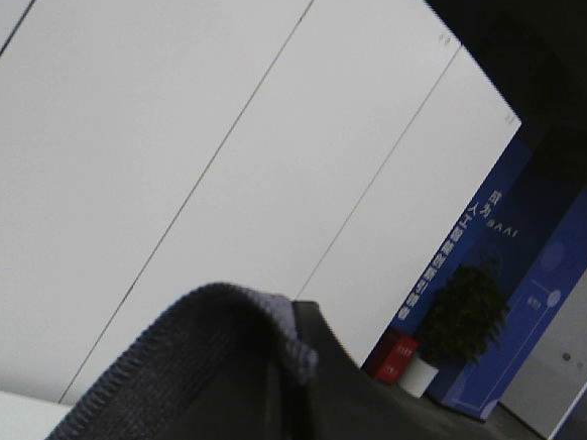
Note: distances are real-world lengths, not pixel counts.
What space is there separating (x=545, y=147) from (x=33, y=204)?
6.334 metres

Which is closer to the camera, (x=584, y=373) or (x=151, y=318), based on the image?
(x=151, y=318)

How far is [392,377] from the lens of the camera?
225.81 inches

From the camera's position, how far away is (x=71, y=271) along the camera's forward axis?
3.204 feet

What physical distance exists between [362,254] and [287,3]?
675 mm

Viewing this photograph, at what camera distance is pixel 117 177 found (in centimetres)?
95.6

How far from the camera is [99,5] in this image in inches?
33.03

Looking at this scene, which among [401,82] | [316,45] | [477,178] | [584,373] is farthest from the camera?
[584,373]

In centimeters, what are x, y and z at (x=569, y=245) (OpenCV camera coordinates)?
(324.4, 30.0, 598.1)

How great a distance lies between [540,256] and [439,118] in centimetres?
514.6

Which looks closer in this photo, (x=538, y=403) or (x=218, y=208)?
(x=218, y=208)

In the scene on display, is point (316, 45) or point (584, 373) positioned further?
point (584, 373)

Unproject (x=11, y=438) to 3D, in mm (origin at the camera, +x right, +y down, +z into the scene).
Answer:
(-482, 373, 860)

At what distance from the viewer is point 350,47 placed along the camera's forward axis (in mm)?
1105

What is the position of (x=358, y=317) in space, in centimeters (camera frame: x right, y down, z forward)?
(18.8, 28.2, 145.4)

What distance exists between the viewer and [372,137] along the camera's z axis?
1227mm

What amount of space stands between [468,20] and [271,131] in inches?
167.67

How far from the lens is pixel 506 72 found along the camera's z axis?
5166mm

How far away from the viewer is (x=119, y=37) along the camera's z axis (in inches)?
34.32

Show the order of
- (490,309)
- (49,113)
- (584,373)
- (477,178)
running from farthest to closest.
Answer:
(584,373)
(490,309)
(477,178)
(49,113)

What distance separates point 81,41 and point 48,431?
705 millimetres

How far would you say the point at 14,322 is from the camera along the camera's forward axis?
0.959 meters

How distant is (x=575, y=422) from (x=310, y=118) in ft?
25.916
